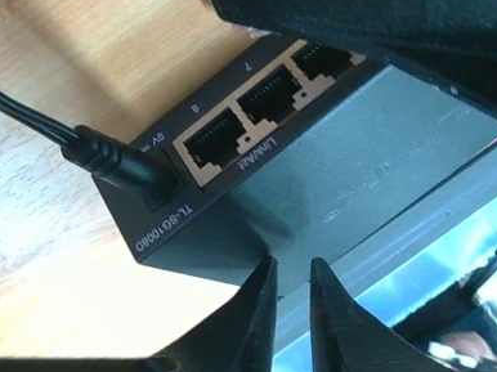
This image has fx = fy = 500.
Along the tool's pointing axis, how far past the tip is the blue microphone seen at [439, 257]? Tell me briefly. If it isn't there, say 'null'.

null

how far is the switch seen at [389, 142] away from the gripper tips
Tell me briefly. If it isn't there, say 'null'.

About 4.7 cm straight-line.

